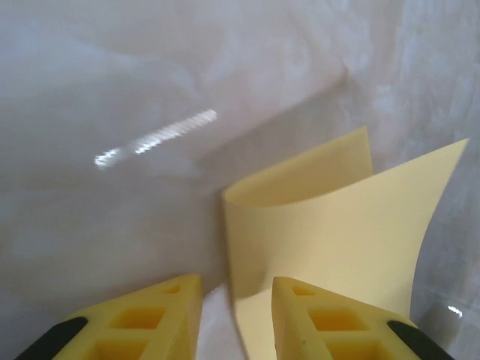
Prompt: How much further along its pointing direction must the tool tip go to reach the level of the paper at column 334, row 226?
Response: ~1.6 in

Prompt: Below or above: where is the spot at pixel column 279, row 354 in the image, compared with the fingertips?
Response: below

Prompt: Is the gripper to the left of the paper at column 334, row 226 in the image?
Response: yes

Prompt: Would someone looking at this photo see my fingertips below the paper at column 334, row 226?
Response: yes

